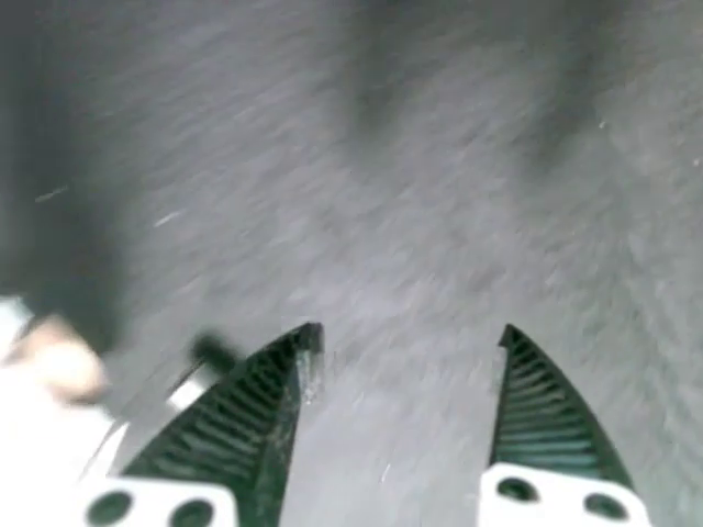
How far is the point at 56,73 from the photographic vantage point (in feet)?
0.489

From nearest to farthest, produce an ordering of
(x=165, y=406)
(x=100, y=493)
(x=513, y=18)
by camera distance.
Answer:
(x=100, y=493) → (x=513, y=18) → (x=165, y=406)

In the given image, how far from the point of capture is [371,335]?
185 millimetres

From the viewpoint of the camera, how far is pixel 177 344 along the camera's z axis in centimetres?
19.6

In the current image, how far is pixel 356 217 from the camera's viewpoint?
6.37 inches

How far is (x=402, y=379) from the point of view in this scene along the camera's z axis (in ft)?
0.637

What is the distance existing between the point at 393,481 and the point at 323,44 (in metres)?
0.182

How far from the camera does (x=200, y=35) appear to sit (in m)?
0.140

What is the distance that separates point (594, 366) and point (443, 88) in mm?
115

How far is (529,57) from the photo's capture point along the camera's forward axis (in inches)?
5.21

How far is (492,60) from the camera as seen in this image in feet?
0.440

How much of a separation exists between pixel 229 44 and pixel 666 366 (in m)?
0.181

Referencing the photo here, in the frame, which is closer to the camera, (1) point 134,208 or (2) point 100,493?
(2) point 100,493

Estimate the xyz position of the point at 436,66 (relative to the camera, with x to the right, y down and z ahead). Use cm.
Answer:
(2.5, -5.2, 13.7)

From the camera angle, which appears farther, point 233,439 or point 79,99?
point 79,99

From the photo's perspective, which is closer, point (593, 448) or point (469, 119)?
point (593, 448)

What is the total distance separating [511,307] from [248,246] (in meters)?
0.093

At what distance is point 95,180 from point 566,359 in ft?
0.575

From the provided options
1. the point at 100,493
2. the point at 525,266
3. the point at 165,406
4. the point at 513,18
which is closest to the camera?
the point at 100,493

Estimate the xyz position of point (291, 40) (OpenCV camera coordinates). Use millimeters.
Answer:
(-15, -60, 138)

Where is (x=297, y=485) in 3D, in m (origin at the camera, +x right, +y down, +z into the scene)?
(-0.023, 0.106, 0.230)

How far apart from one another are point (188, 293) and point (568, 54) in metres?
0.144

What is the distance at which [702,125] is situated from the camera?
0.448ft
